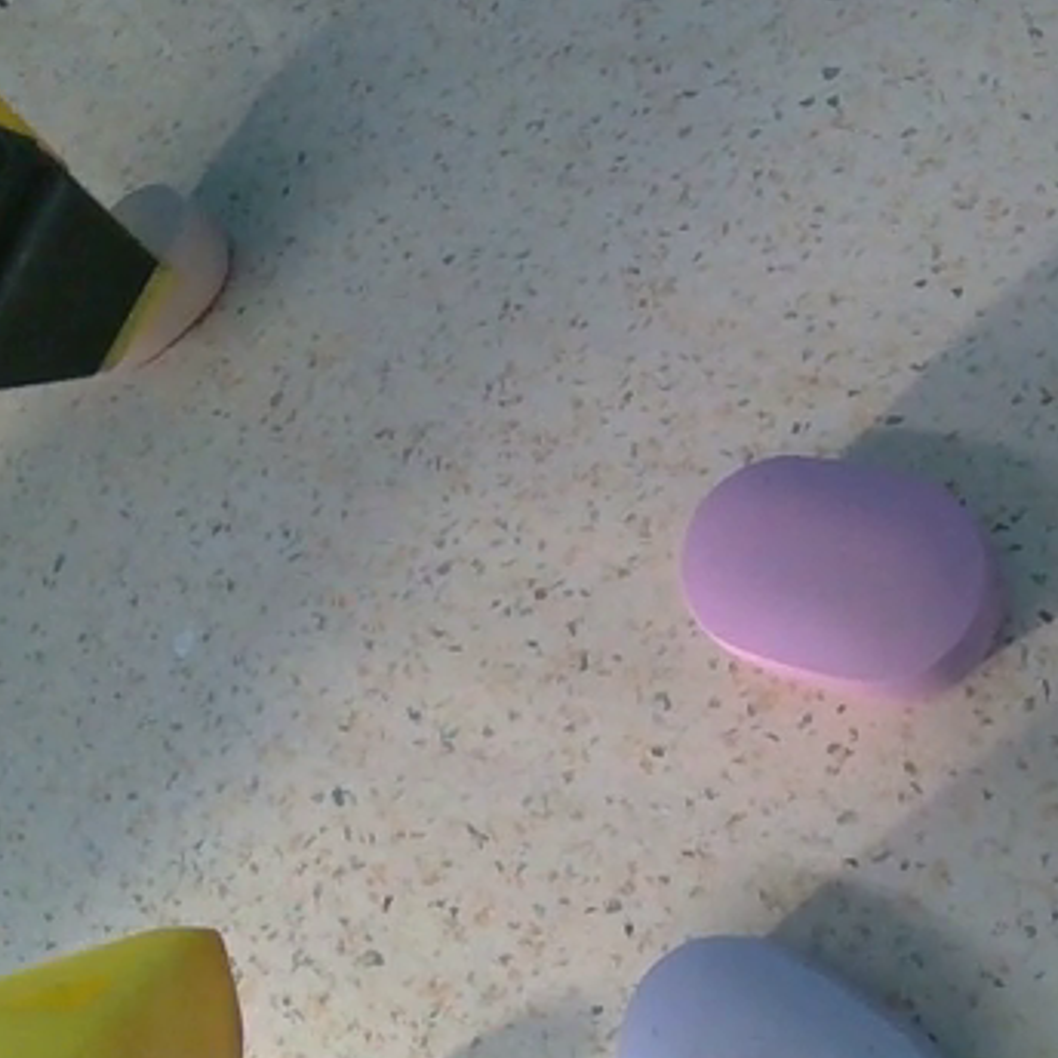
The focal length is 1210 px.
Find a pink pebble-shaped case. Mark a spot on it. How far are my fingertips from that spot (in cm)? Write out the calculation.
Where the fingertips would meet: pixel (674, 991), depth ~ 9.3 cm
Pink pebble-shaped case: pixel (847, 576), depth ~ 21.5 cm
Ahead = object depth - fingertip depth = 21.5 - 9.3 = 12.2 cm
Right of the fingertips ~ 3.3 cm
Down from the fingertips ~ -2.9 cm
Straight-line distance = sqrt(ahead**2 + right**2 + down**2) = sqrt(12.2**2 + 3.3**2 + (-2.9)**2) = 13.0 cm
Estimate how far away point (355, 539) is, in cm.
30.5
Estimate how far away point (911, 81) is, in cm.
27.8
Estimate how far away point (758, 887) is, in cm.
22.9
